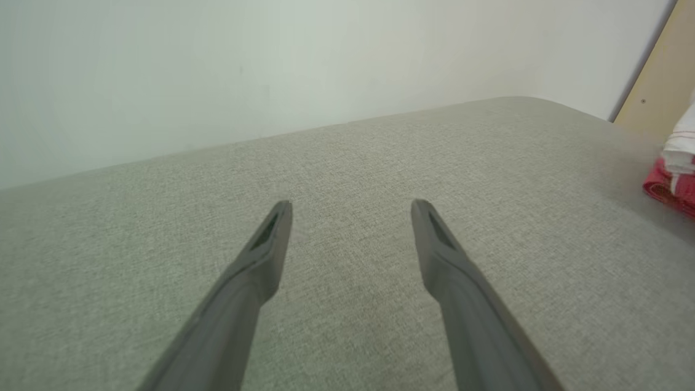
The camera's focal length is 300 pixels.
Prompt: Would the pale wall @ 262,47 be more than 0.3 m from the camera in this shot? Yes or no?
Response: Yes

Prompt: Find the depth of the point at 585,379.
Response: 0.126 m

Prompt: How far from the camera would you say the point at 201,90 is?
Response: 0.370 m

Prompt: Find the depth of the point at 278,50.
Response: 0.386 m

